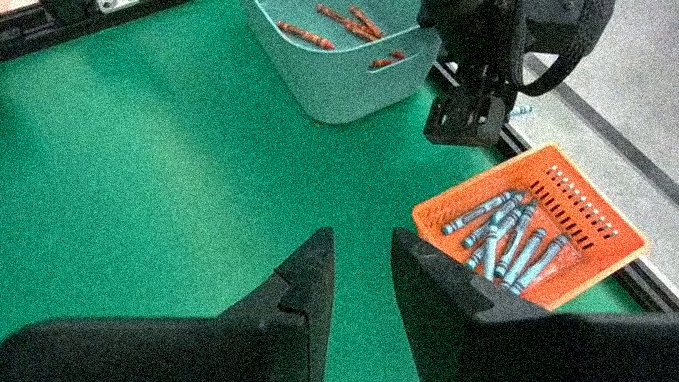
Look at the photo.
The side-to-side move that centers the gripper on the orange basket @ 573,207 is 0.20m right.
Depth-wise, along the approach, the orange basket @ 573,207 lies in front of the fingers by 0.19m.
